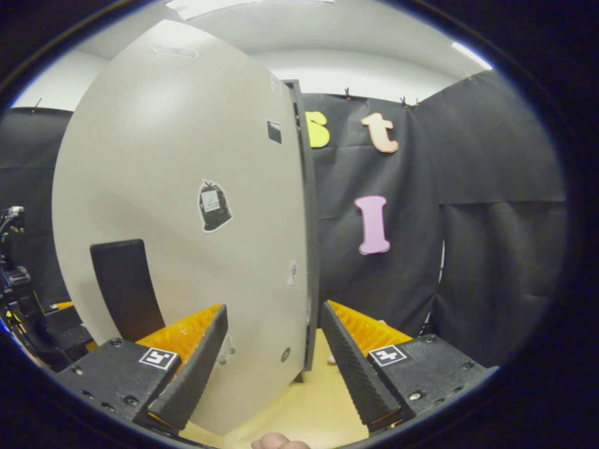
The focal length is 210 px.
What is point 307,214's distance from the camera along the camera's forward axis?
0.393 m

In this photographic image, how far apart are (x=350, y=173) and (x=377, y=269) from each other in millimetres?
548

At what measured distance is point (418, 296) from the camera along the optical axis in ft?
2.841

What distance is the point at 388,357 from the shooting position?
67 millimetres

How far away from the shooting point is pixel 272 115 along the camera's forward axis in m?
0.305

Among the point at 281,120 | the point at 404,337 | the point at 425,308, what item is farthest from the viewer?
the point at 425,308

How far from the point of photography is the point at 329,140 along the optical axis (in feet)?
3.199

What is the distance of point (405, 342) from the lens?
77 millimetres

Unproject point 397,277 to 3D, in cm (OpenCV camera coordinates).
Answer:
(49.8, 29.2, 88.1)

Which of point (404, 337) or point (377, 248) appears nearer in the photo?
point (404, 337)

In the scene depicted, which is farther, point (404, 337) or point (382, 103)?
point (382, 103)

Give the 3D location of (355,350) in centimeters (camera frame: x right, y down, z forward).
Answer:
(3.3, 7.4, 8.2)

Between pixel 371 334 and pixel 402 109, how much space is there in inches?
55.12

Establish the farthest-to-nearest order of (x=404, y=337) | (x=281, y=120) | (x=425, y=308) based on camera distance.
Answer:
(x=425, y=308) → (x=281, y=120) → (x=404, y=337)

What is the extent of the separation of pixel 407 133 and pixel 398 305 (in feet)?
3.524

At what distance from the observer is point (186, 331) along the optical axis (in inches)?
3.72

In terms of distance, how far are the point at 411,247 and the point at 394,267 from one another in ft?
0.467

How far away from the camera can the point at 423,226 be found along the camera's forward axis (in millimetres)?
898

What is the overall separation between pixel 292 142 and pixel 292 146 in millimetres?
13

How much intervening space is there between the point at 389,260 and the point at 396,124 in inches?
34.65

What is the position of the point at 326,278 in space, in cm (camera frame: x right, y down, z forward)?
(12.5, 27.2, 86.2)

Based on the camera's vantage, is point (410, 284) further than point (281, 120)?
Yes

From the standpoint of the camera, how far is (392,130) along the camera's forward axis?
0.947 metres
